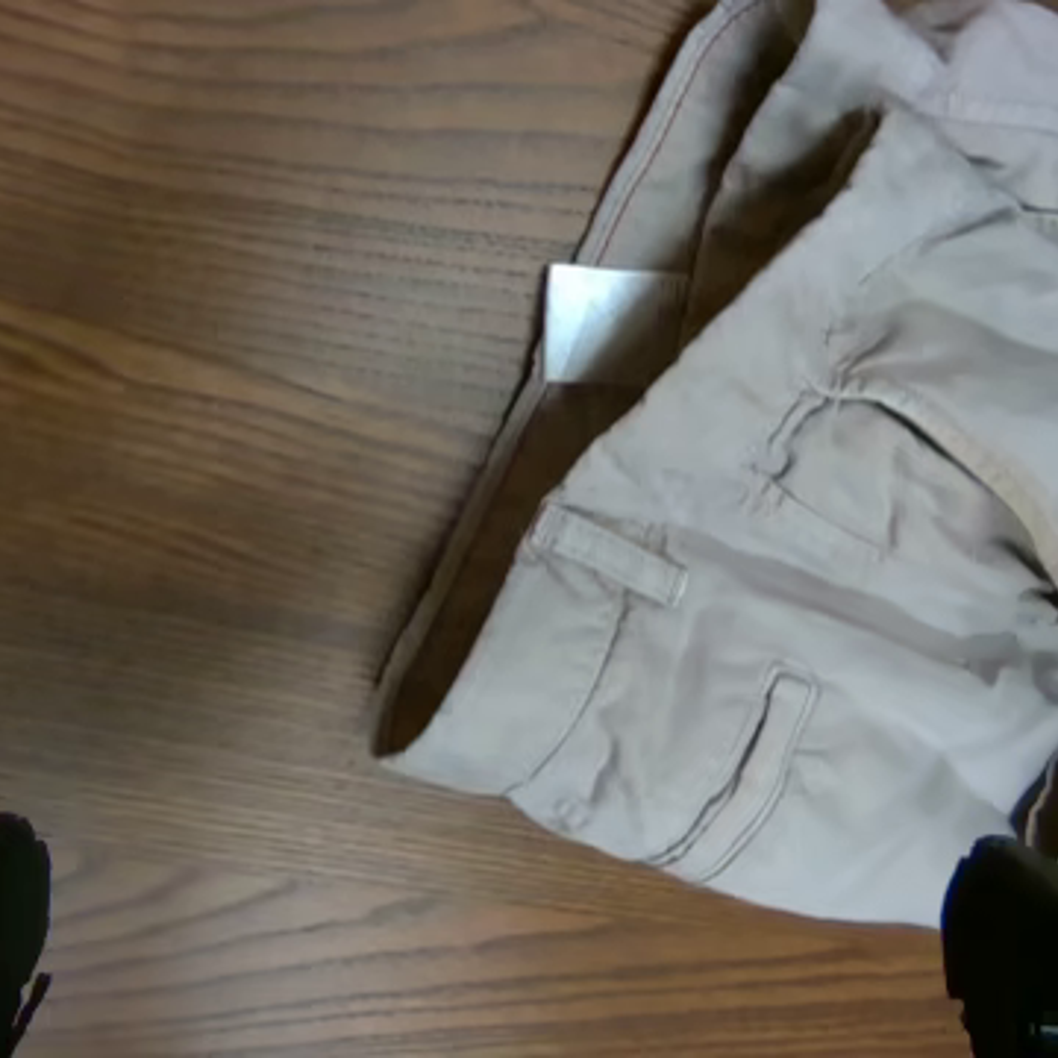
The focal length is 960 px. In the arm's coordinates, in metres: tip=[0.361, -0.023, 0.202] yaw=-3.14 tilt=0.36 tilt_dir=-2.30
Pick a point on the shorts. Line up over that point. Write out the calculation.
Shorts: at (850, 530)
Going straight down, the gripper lands at: (333, 511)
Offset right in the picture ≈ 0.151 m
Offset up in the picture ≈ -0.002 m
Picture right, in the arm's axes = (cos(yaw), sin(yaw)) = (cos(-3.14), sin(-3.14)) = (-1.000, -0.002)
Picture up, in the arm's axes = (-sin(yaw), cos(yaw)) = (0.002, -1.000)
Move = offset right · picture right + offset up · picture up = 0.151 · (-1.000, -0.002) + (-0.002) · (0.002, -1.000) = (-0.151, 0.002) m
Target = tip + move = (0.361, -0.023) + (-0.151, 0.002) = (0.210, -0.021) m
Distance to move = √((-0.151)² + 0.002²) = 0.151 m
Lined up before the move (within 0.02 m)? 0.151 ≥ 0.02, so no
